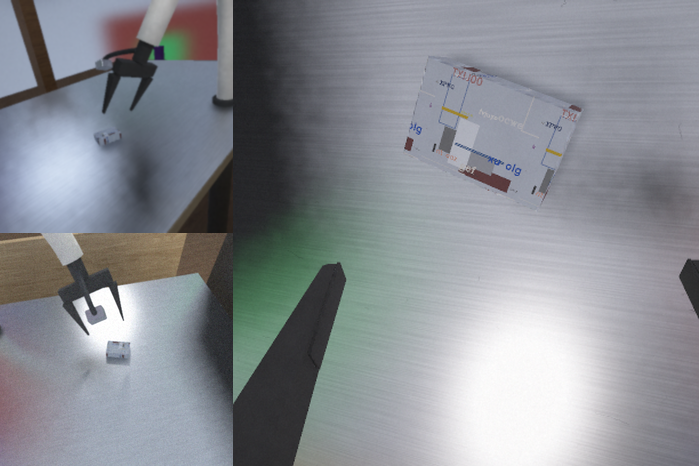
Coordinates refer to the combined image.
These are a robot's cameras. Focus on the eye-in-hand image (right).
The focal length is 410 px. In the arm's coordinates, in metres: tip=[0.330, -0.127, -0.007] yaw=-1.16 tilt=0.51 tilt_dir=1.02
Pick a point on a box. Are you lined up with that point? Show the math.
Box: pixel (490, 130)
Where the gripper would land: (550, 195)
Gap right in the picture ≈ -0.026 m
Gap up in the picture ≈ 0.035 m
Picture right, in the arm's axes = (cos(yaw), sin(yaw)) = (cos(-1.16), sin(-1.16)) = (0.399, -0.917)
Picture up, in the arm's axes = (-sin(yaw), cos(yaw)) = (0.917, 0.399)
Move = gap right · picture right + gap up · picture up = -0.026 · (0.399, -0.917) + 0.035 · (0.917, 0.399) = (0.022, 0.038) m
Goal = tip + move = (0.330, -0.127) + (0.022, 0.038) = (0.352, -0.089) m
Length of the move = √(0.022² + 0.038²) = 0.044 m
Lined up (within 0.02 m)? 0.044 ≥ 0.02, so no
